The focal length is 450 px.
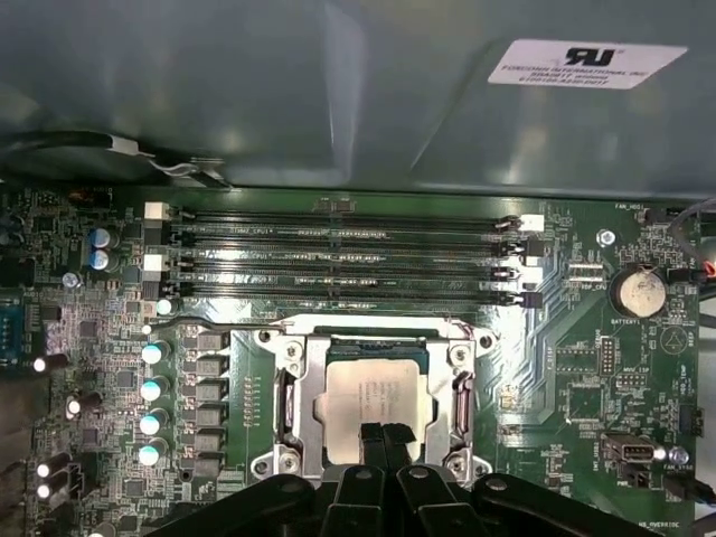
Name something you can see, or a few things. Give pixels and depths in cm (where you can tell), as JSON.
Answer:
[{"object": "socket", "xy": [375, 339], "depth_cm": 18.6}, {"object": "cover plate", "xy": [293, 386], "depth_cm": 18.1}, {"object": "chip", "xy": [375, 392], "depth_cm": 18.1}, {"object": "thin wire lever", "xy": [207, 327]}]

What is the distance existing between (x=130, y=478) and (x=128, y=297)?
0.251 feet

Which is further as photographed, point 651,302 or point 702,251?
point 702,251

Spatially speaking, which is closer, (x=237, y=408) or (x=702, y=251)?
(x=237, y=408)

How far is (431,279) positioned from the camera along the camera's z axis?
189 millimetres

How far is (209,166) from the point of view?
174mm

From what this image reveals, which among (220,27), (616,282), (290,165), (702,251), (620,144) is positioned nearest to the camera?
(220,27)

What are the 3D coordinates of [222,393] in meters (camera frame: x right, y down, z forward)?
(-0.056, 0.050, 0.185)

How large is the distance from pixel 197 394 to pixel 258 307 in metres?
0.043

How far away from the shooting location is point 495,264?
18.7 cm

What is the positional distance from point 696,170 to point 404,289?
0.111m

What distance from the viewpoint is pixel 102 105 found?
0.117 metres

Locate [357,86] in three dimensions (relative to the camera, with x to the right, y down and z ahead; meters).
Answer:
(0.000, -0.040, 0.095)

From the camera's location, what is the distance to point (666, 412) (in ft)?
0.634

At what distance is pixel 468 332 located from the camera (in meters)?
0.185

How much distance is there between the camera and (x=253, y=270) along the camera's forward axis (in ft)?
0.613

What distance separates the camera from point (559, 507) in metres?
0.098

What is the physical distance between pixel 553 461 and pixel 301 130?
0.171m
